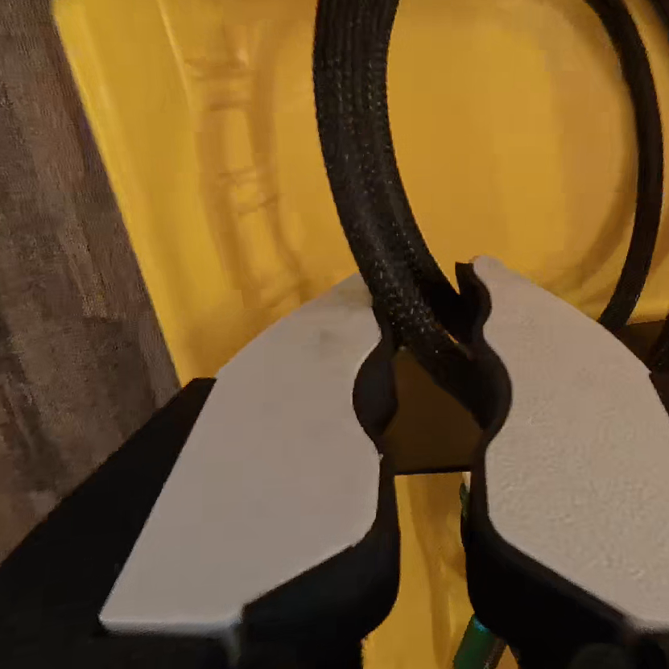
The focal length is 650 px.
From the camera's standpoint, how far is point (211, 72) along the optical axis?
0.151 meters

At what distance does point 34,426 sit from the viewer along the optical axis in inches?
75.01

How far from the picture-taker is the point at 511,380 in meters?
0.092

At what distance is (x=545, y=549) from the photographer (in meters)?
0.068

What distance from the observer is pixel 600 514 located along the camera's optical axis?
2.77 inches

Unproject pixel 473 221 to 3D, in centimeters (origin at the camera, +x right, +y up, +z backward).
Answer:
(4.7, 3.7, -20.7)

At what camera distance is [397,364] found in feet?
0.666

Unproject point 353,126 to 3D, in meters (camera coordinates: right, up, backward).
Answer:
(0.004, 0.036, -0.112)

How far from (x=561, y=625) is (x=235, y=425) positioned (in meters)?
0.047

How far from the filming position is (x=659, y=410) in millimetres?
83

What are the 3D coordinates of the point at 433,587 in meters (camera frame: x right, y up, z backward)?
(0.040, -0.097, -0.248)

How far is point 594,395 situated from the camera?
0.086 m

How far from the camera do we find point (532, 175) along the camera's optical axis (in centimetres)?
19.6
